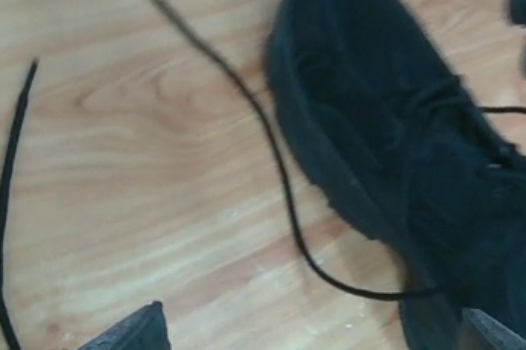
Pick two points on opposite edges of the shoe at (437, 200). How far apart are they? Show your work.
True size ≈ 9.4 cm
Endpoints: (373, 238), (519, 153)
Size in pixels = √((519 − 373)² + (238 − 153)²) = 169 px
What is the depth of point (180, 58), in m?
0.350
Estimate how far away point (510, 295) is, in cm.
32.4
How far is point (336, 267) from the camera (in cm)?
38.1
